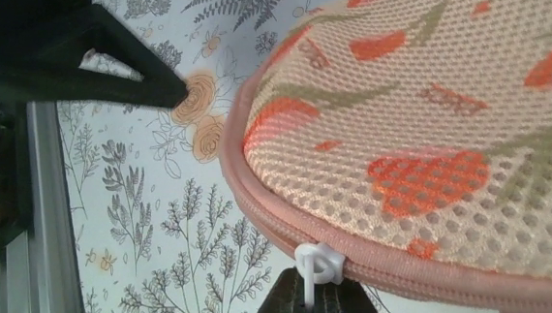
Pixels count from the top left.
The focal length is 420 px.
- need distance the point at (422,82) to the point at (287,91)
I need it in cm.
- approximately 4.1 centimetres
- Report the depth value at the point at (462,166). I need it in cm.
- approximately 8.1 centimetres
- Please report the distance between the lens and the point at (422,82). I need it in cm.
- approximately 11.6 centimetres
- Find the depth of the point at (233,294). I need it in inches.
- approximately 8.4 inches
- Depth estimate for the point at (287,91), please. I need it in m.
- approximately 0.129 metres
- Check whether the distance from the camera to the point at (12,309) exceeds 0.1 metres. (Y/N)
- Y
